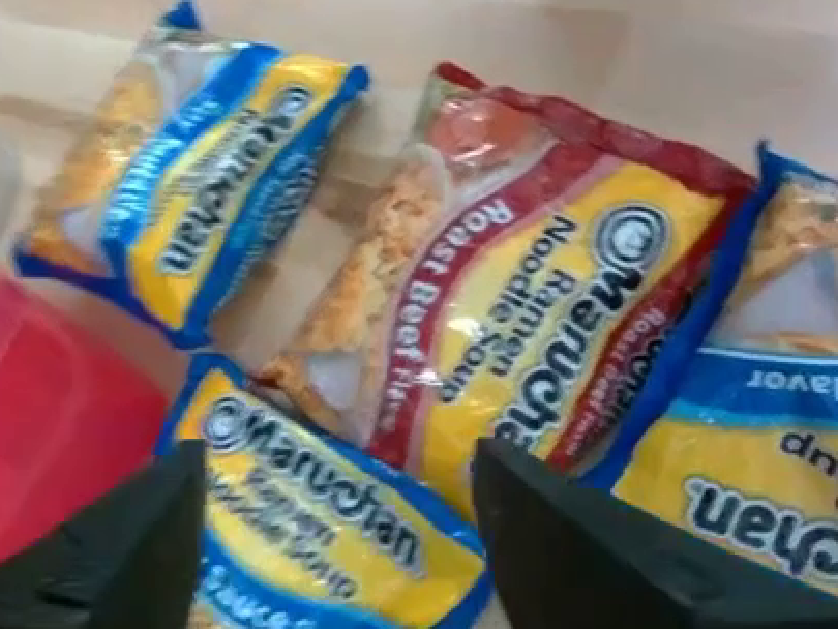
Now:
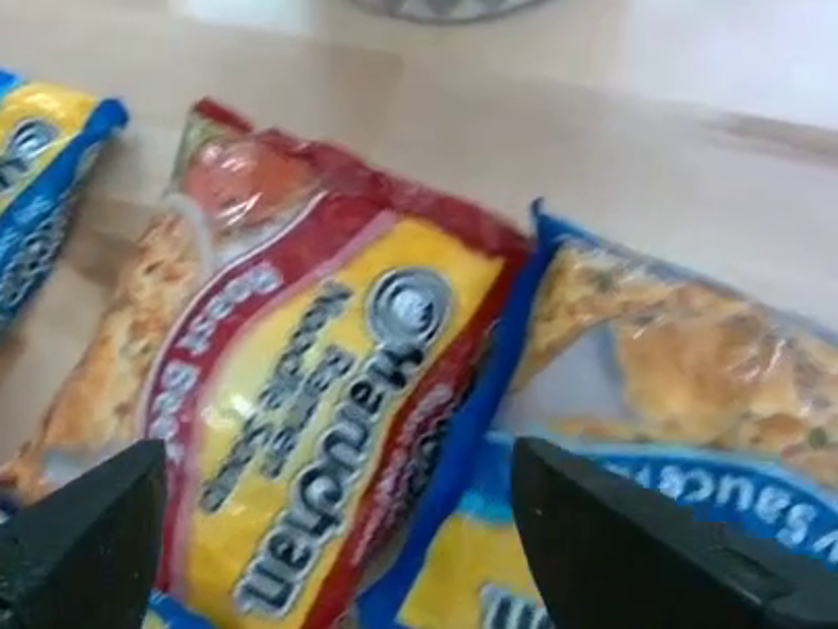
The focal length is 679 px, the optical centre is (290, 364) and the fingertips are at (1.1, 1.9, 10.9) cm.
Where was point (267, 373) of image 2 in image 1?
[498, 292]
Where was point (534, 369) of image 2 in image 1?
[750, 292]
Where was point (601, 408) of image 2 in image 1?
[817, 327]
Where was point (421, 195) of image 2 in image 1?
[643, 142]
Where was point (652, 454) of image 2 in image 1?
out of view
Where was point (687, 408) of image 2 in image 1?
out of view
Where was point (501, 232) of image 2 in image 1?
[723, 172]
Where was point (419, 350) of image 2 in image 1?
[638, 275]
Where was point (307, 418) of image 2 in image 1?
[532, 330]
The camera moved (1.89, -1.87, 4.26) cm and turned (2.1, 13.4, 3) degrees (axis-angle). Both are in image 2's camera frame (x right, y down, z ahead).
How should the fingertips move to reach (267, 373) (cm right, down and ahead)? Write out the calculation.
Same point in image 1: (498, 292)
Lens distortion: small
Without the rotation = (498, 292) rotated by (-2.1, -13.4, -3) degrees = (330, 313)
Shift in x = 330 - 267 = 63 px
Pixels from centre = 330 - 290 = 40 px
Depth = (focal length * move right - pixels from centre * move ahead) / shift = (679 * 1.89 - 40 * 4.26) / 63 = (1283.31 - 170.4) / 63 = 1112.91 / 63 = 17.7 cm
Right of the camera = (x - centre x) * depth / focal length = (267 - 290) * 17.7 / 679 = -0.6 cm
Down from the camera = (y - centre y) * depth / focal length = (373 - 364) * 17.7 / 679 = 0.2 cm
From the fingertips = (right, down, depth) - fingertips = (-0.6, 0.2, 17.7) - (1.1, 1.9, 10.9) = (-1.7, -1.7, 6.8) cm
Would the fingertips close on that exact spot? no
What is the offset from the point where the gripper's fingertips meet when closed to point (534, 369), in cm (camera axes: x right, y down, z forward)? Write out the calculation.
Same point in image 1: (750, 292)
Lens distortion: small
Without the rotation = (750, 292) rotated by (-2.1, -13.4, -3) degrees = (543, 307)
Shift in y = 307 - 369 = -62 px
Pixels from centre = 307 - 364 = -57 px
Depth = (focal length * move down - pixels from centre * move ahead) / shift = (679 * (-1.87) - (-57) * 4.26) / (-62) = (-1269.73 - (-242.82)) / (-62) = -1026.91 / (-62) = 16.6 cm
Right of the camera = (x - centre x) * depth / focal length = (534 - 290) * 16.6 / 679 = 6.0 cm
Down from the camera = (y - centre y) * depth / focal length = (369 - 364) * 16.6 / 679 = 0.1 cm
From the fingertips = (right, down, depth) - fingertips = (6.0, 0.1, 16.6) - (1.1, 1.9, 10.9) = (4.9, -1.8, 5.7) cm
Would the fingertips close on that exact spot? no
